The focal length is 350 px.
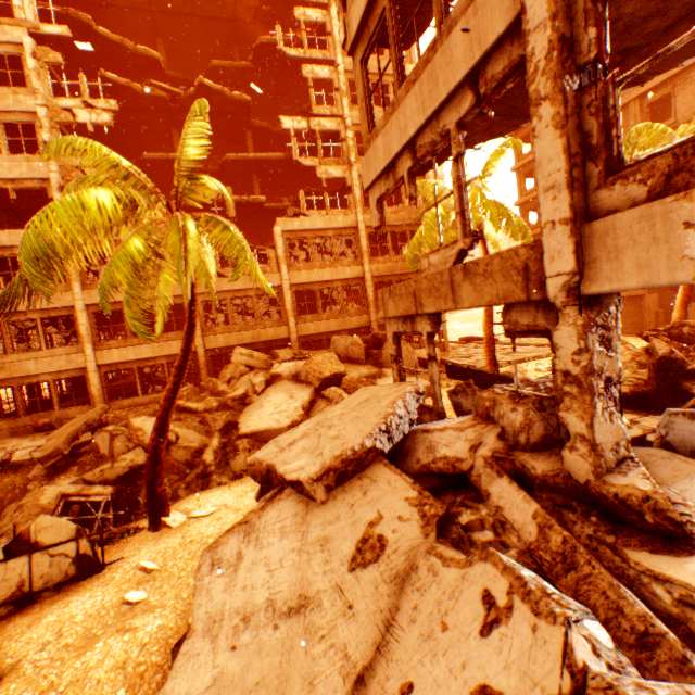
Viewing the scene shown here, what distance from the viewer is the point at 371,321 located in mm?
21344

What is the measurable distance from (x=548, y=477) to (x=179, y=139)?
29662 mm

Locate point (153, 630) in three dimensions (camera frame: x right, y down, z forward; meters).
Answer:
(-2.24, 3.28, 4.02)

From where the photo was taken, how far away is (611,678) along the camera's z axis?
166 cm

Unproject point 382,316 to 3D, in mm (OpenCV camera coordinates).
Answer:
(835, -732, 8219)

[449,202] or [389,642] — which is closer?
[389,642]

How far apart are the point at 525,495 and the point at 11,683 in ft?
19.4

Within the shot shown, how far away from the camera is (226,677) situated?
10.5 ft

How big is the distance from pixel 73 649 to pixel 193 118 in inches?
376

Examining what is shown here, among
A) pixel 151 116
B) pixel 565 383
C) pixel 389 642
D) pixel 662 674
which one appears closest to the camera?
pixel 662 674

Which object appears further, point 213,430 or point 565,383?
point 213,430

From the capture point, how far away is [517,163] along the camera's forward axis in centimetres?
3111

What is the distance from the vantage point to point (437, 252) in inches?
232

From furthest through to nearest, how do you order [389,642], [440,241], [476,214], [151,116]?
[151,116]
[476,214]
[440,241]
[389,642]

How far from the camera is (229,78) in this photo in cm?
2438

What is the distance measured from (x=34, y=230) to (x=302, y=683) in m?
7.30

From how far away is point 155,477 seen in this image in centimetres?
709

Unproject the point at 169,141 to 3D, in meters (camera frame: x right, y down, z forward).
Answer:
(-13.09, -15.17, 25.62)

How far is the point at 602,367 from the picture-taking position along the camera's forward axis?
11.6 feet

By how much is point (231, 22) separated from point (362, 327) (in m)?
22.4

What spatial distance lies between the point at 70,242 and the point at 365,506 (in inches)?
257

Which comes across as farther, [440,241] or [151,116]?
[151,116]

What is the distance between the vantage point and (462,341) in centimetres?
2967
